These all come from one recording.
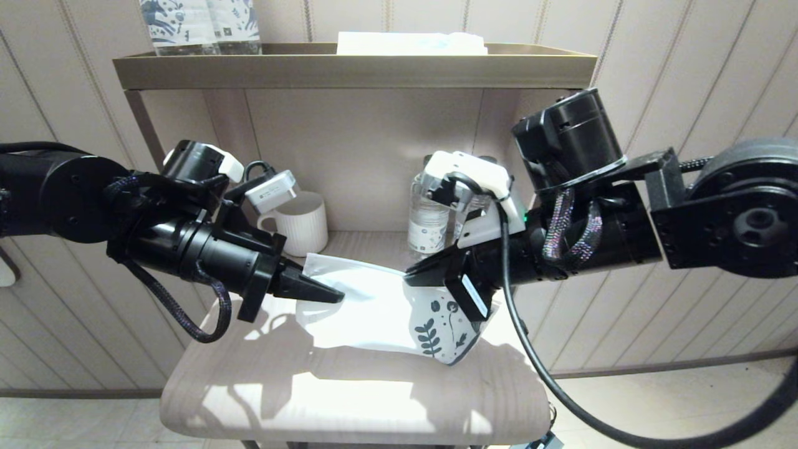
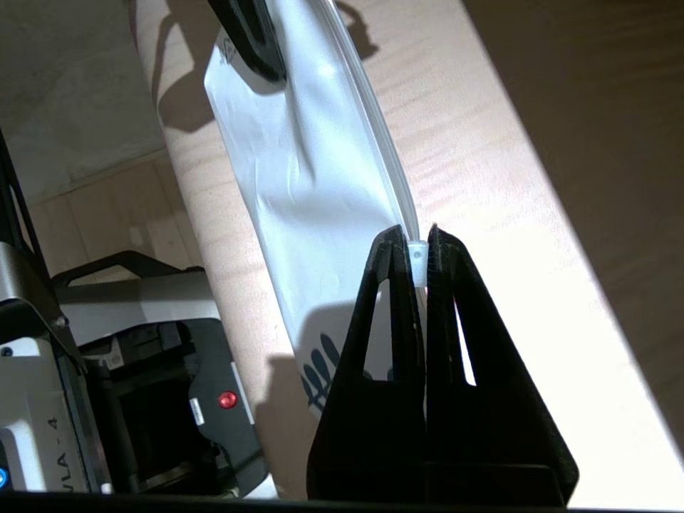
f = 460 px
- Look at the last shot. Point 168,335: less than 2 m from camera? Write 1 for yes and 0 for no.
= 1
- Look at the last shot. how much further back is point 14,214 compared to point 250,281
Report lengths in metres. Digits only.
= 0.164
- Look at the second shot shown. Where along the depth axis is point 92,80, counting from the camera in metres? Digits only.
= 1.231
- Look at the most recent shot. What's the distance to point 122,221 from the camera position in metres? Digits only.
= 1.125
